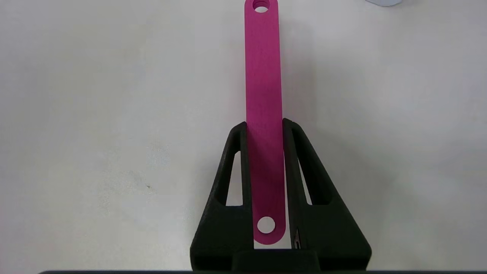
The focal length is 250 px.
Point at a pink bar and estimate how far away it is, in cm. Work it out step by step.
Position in the image: (263, 53)
Edges: (247, 122), (282, 121)
Size in pixels = sqrt((282 - 247)^2 + (122 - 121)^2) = 35 px
True size ≈ 1.8 cm
Depth = focal length * true size / size in pixels = 250 * 1.8 / 35 = 12.9 cm
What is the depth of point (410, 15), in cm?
16.0
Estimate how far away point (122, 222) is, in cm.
14.4
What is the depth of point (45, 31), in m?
0.16
